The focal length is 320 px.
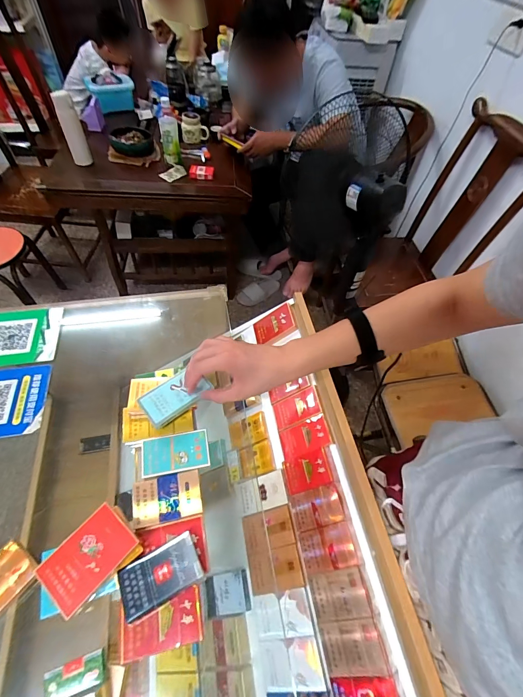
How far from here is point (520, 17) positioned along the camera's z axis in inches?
35.94

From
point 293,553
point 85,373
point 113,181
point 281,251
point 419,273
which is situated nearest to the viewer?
point 293,553

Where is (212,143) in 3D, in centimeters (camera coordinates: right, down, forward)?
(-21.5, -89.5, 139.5)

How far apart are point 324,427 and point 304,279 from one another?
39.22 inches

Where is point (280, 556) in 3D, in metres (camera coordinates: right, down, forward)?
(0.031, 0.332, 0.510)

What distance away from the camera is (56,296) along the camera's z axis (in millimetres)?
1733

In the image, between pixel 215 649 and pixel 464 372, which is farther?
pixel 464 372

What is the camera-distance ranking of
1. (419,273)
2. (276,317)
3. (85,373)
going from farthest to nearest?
(419,273), (85,373), (276,317)

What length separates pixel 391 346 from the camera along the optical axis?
16.47 inches

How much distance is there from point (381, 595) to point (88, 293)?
186.4cm

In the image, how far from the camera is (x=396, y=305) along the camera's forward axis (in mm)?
411

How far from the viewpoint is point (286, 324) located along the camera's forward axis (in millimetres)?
679

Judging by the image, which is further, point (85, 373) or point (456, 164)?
point (456, 164)

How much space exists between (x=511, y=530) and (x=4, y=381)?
2.277ft

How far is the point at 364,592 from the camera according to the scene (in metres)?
0.438

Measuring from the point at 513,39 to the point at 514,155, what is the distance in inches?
12.55

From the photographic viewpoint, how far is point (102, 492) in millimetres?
774

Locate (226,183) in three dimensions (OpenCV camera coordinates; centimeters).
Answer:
(-13.4, -63.3, 122.8)

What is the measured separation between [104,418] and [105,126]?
4.150ft

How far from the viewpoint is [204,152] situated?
131.2 cm

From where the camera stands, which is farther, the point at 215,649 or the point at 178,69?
the point at 178,69

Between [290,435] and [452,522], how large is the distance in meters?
0.286

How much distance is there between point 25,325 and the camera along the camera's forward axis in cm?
57.6
